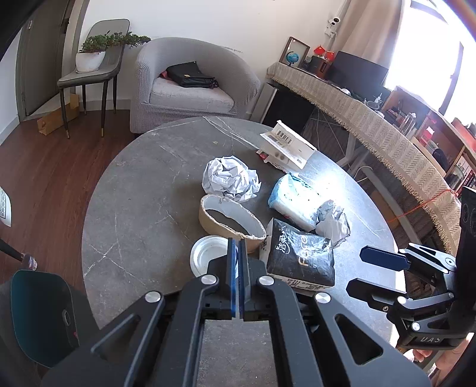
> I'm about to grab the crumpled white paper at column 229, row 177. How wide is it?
Best guess: 5.7 centimetres.
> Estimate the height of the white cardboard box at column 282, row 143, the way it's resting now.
Its top is 4.7 centimetres up.
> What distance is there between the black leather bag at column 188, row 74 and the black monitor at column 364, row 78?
Roughly 129.5 centimetres in a straight line.
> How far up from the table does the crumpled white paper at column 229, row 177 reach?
I'd say 3.8 centimetres.
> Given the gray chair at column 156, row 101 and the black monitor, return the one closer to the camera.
The gray chair is the nearer one.
